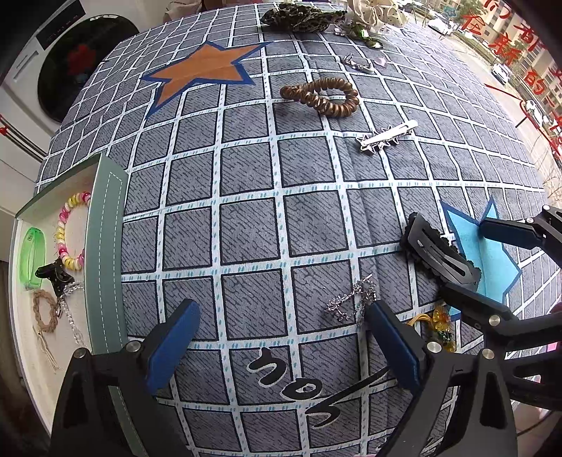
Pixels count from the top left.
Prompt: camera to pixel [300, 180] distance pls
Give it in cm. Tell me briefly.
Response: That's 13.1 cm.

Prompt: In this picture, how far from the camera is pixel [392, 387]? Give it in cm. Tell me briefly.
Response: Maybe 10.1 cm.

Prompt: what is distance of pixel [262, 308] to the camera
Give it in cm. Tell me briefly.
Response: That's 11.5 cm.

